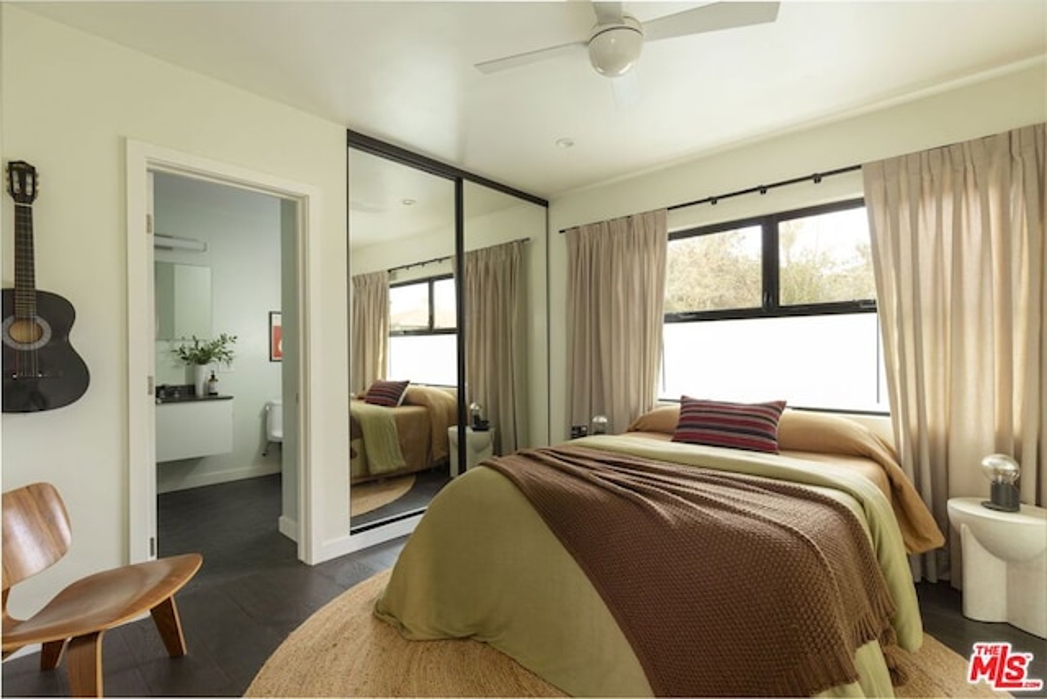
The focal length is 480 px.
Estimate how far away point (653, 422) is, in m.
3.242
